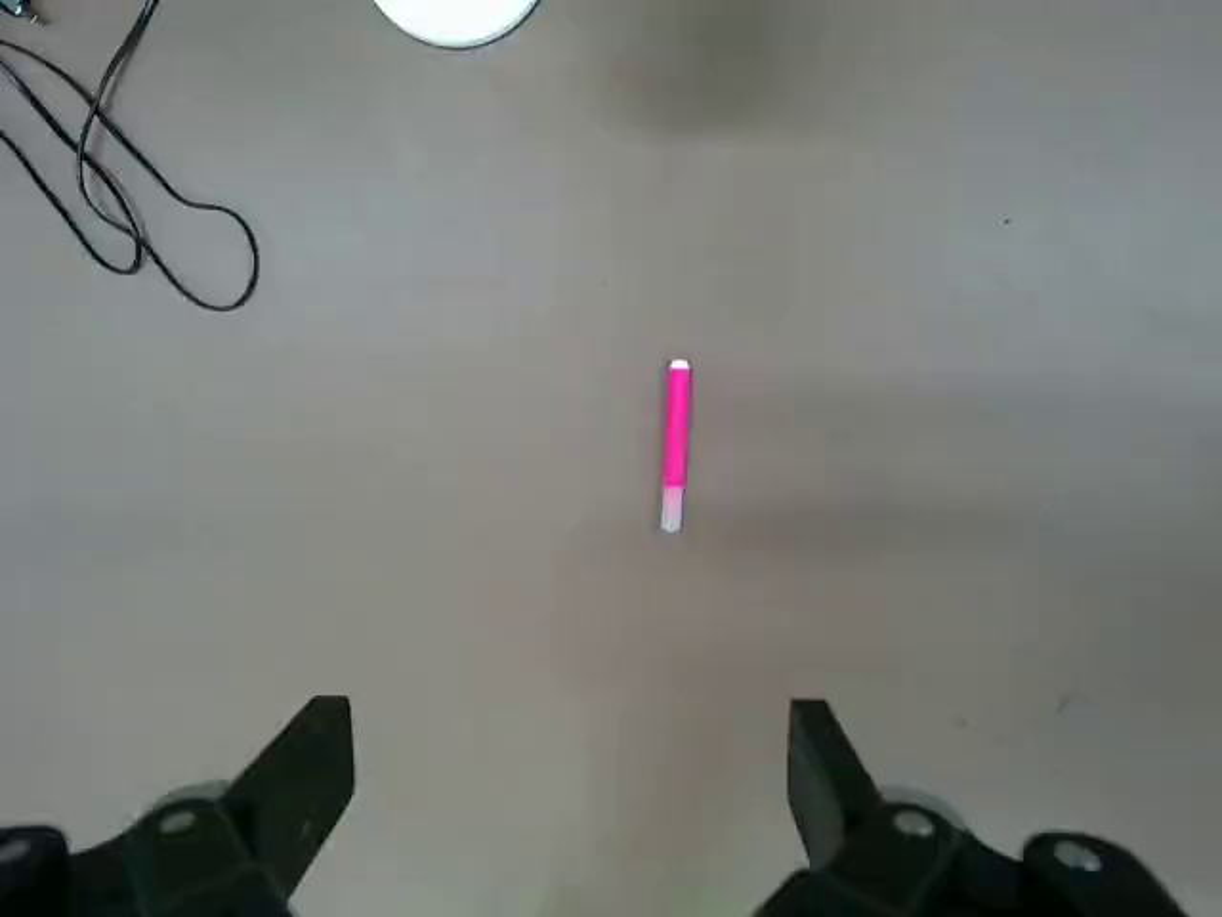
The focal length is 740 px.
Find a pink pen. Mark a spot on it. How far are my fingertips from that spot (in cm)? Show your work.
Where the fingertips would meet: pixel (575, 709), depth ~ 15.6 cm
Pink pen: pixel (678, 442), depth ~ 57.5 cm
Forward = object depth - fingertip depth = 57.5 - 15.6 = 41.9 cm
Right of the fingertips ~ 5.8 cm
Down from the fingertips ~ -7.1 cm
Straight-line distance = sqrt(forward**2 + right**2 + down**2) = sqrt(41.9**2 + 5.8**2 + (-7.1)**2) = 42.9 cm
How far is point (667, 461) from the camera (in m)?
0.580
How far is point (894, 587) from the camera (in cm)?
60.4
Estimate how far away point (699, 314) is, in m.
0.563
